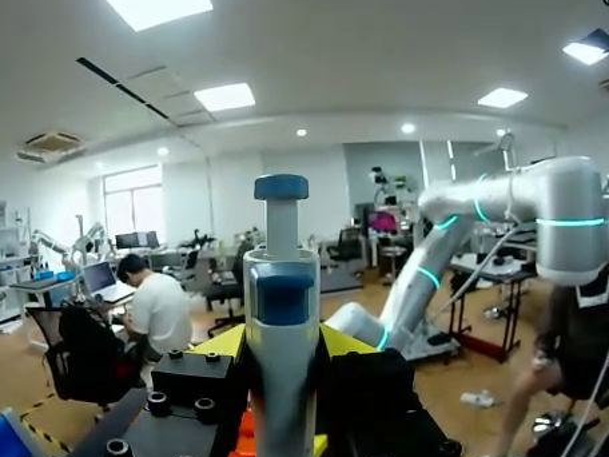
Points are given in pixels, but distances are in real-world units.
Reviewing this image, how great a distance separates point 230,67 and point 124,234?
14.154 ft

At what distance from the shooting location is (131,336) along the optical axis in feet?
4.877

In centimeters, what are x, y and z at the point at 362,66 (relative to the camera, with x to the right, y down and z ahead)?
(61.5, -162.0, 248.2)

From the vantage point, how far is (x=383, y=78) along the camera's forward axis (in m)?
2.754

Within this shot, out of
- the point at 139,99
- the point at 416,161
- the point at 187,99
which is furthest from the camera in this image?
the point at 416,161

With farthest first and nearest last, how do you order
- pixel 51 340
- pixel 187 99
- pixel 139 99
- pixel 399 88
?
pixel 399 88, pixel 187 99, pixel 139 99, pixel 51 340

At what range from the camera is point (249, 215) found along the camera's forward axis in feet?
16.513

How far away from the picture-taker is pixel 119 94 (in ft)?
7.185

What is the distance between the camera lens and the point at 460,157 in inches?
213.58

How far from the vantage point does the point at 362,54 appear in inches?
88.11

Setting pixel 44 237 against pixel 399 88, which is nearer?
pixel 44 237

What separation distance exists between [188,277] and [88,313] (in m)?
1.414

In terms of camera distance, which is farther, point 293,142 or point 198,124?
point 293,142

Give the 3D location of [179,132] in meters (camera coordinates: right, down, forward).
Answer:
(-1.741, -1.349, 3.559)

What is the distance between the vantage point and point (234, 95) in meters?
2.814

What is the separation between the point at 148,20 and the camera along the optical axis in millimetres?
1249

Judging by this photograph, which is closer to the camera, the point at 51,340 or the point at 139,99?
the point at 51,340

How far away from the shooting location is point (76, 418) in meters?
1.119

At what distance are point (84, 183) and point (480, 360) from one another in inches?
280.21

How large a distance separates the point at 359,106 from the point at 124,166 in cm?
438.3

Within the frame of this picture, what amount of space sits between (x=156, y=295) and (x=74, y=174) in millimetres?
4831

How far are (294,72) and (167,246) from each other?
3.912m

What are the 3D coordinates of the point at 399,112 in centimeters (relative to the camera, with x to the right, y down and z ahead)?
(141.4, -165.7, 372.2)
